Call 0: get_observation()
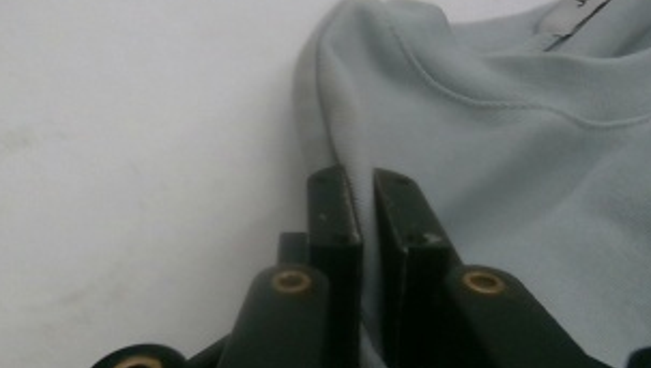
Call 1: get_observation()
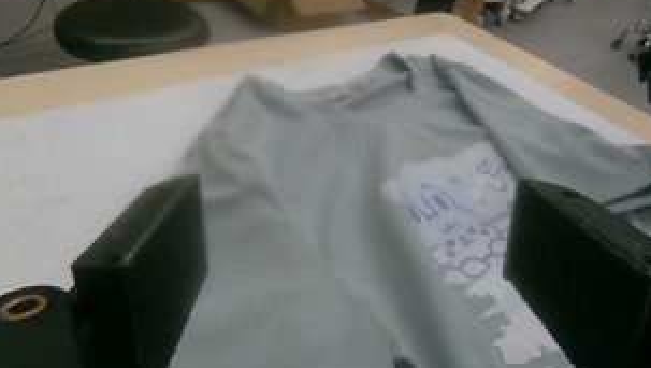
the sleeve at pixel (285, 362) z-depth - 20.7 cm
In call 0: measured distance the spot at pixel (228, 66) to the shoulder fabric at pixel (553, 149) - 9.7 cm
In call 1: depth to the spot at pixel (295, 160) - 32.2 cm
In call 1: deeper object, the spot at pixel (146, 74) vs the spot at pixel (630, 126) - the spot at pixel (630, 126)
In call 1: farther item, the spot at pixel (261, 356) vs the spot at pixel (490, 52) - the spot at pixel (490, 52)
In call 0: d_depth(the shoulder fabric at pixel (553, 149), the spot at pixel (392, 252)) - 4.0 cm
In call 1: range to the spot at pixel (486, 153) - 37.4 cm
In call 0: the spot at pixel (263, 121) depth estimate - 13.8 cm
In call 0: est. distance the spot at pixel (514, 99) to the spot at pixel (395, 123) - 3.5 cm
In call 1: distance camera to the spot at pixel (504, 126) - 39.7 cm
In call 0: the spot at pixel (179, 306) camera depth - 11.1 cm
